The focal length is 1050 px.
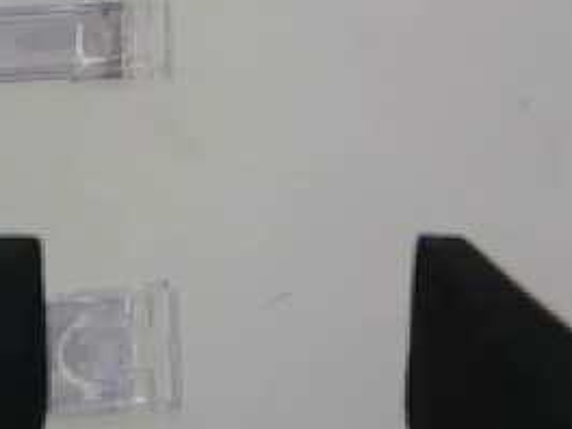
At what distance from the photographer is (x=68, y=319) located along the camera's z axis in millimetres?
340

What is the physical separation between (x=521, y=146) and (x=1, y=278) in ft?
0.98

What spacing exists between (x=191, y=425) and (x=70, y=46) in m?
0.15

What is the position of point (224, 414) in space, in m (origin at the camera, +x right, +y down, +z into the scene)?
(-0.019, 0.060, 0.327)

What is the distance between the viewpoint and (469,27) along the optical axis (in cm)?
40.6

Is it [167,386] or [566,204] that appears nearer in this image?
[167,386]

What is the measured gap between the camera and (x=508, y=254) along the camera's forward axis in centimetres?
35.8

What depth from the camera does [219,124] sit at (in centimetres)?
38.0

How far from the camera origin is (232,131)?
14.89 inches

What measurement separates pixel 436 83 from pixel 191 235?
0.11 meters

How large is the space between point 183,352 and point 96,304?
3.3 centimetres

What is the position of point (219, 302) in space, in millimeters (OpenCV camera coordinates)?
(-21, 28, 345)

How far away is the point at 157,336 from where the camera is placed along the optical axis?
33.8 centimetres

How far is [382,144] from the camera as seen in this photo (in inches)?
14.87

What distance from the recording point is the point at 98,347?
336 mm

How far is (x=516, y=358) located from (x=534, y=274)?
270mm

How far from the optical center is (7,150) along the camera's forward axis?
1.218 ft

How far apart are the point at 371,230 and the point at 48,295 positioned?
10.9cm

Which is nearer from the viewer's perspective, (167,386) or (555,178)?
(167,386)

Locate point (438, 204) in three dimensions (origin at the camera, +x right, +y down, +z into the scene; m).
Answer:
(0.052, -0.004, 0.367)

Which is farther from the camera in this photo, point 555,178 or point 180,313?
point 555,178
